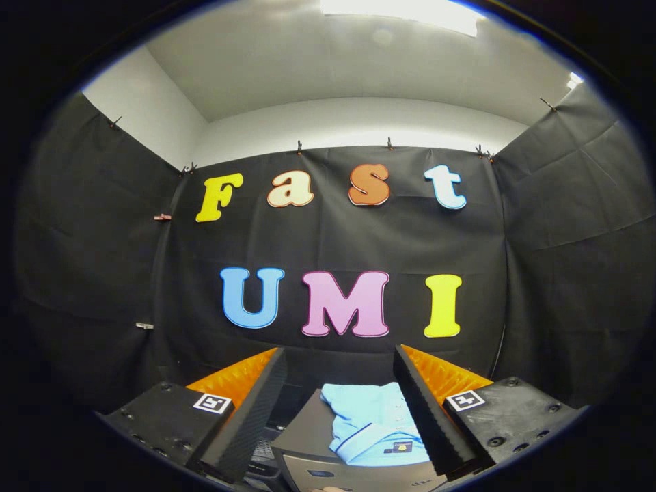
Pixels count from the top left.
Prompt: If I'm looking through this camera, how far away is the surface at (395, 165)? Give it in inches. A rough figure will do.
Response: Its depth is about 42 inches.

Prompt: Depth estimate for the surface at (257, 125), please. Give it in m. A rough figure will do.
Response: 2.09 meters.

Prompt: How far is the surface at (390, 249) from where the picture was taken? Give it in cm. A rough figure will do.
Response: The depth is 91 centimeters.

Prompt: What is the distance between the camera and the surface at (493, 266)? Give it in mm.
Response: 801 millimeters from the camera.

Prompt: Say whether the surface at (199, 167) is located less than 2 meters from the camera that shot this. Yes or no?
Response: yes

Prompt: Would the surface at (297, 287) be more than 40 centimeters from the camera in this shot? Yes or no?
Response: yes

